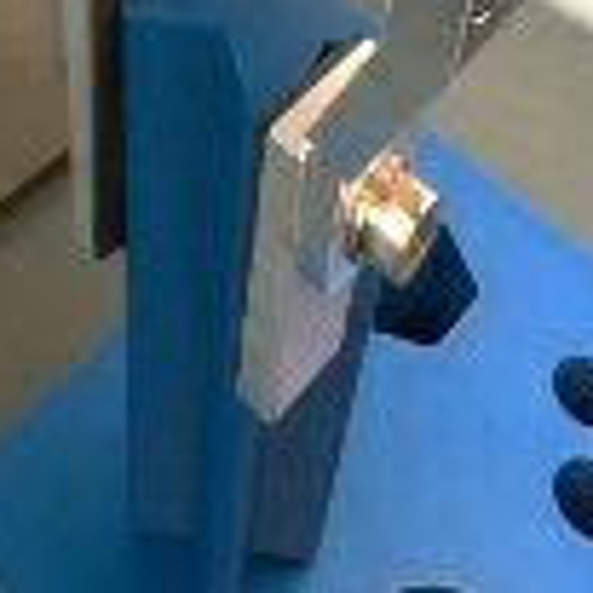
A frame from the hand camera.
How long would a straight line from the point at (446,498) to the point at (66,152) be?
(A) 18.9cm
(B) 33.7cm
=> A
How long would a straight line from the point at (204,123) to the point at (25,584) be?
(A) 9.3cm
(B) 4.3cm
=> A
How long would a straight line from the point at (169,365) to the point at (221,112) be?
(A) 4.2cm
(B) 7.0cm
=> A
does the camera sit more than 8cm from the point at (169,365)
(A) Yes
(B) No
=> A
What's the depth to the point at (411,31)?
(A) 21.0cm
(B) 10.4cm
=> B
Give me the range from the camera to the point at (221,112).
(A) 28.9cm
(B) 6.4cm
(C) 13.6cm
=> C
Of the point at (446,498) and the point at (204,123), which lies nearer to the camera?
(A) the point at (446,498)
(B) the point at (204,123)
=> B
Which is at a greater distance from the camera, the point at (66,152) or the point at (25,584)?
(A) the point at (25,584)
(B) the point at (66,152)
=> B
